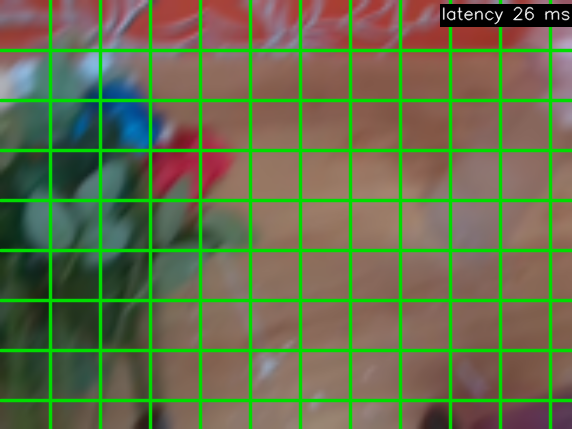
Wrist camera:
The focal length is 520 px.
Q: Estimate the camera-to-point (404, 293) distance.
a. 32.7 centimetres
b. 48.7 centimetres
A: b
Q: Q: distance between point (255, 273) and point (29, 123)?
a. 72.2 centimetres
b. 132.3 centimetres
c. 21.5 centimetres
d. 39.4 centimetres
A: c
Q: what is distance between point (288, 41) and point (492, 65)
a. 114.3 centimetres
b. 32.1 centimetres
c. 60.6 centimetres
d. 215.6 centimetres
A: b
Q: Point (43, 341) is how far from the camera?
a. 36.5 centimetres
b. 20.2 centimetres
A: a
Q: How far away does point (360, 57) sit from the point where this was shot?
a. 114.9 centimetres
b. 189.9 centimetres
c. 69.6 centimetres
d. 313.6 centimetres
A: c
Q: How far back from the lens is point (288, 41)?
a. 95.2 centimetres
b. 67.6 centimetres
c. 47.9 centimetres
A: b
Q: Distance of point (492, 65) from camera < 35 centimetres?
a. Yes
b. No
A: b
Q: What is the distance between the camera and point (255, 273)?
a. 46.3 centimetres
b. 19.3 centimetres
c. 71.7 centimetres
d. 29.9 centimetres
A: a
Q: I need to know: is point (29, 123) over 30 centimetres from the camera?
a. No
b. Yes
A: b
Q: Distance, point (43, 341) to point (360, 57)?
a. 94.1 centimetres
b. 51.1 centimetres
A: b
